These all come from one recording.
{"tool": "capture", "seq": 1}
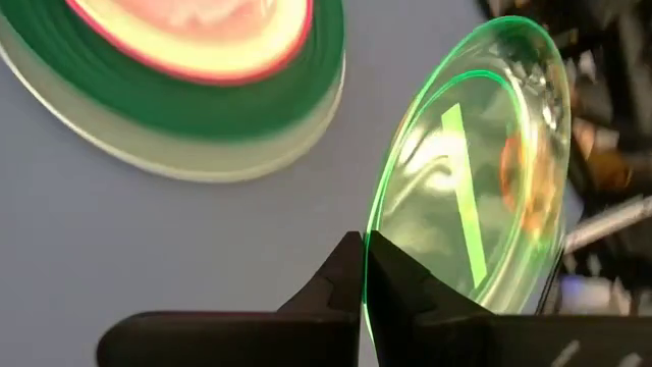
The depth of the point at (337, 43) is 30.8 cm.
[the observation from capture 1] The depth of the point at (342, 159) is 34.5 cm.
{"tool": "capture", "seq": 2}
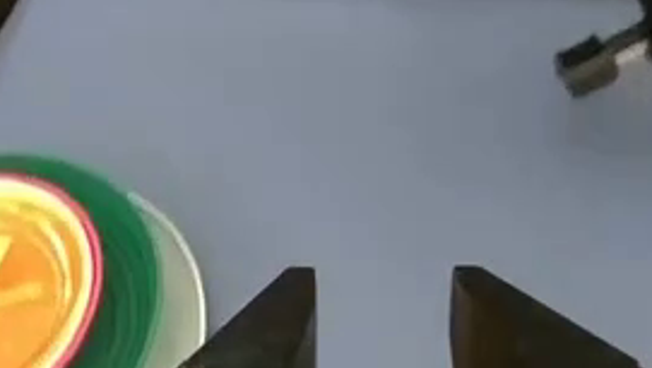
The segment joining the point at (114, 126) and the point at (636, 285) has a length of 37.9 cm.
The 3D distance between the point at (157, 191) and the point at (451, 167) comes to 20.4 cm.
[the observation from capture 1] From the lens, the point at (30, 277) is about 20.7 cm away.
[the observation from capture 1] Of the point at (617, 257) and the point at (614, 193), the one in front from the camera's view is the point at (614, 193).
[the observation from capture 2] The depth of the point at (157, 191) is 54.1 cm.
